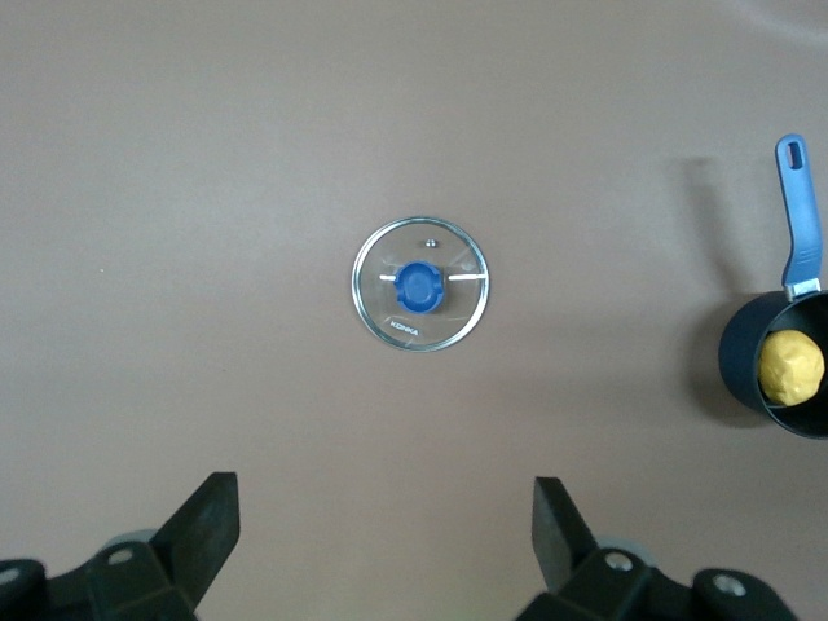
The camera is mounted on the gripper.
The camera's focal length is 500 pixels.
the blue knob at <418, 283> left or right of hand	right
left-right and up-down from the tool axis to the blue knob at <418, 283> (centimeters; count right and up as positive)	[1.0, 6.2]
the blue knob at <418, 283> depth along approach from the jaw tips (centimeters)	42.7
